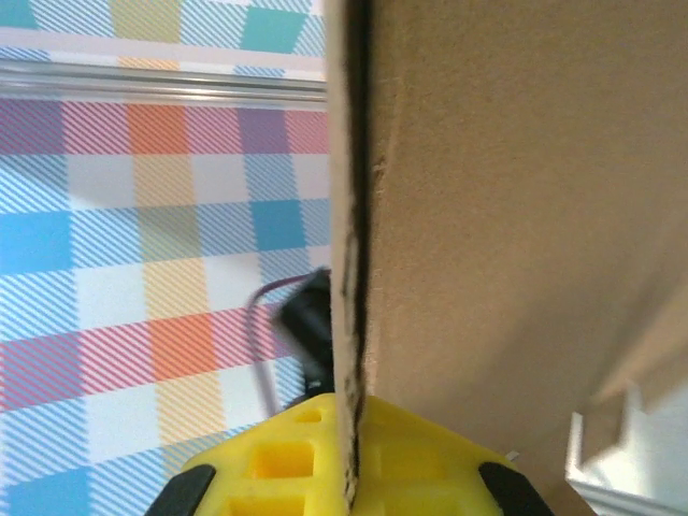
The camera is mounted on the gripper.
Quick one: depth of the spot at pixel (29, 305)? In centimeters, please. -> 55.7 cm
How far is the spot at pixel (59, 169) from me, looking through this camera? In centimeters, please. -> 61.2 cm
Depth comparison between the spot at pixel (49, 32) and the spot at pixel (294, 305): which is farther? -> the spot at pixel (49, 32)
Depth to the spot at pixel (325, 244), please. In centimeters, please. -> 75.0 cm
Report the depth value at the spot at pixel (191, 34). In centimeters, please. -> 60.6 cm
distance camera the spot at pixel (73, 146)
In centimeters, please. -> 62.6 cm
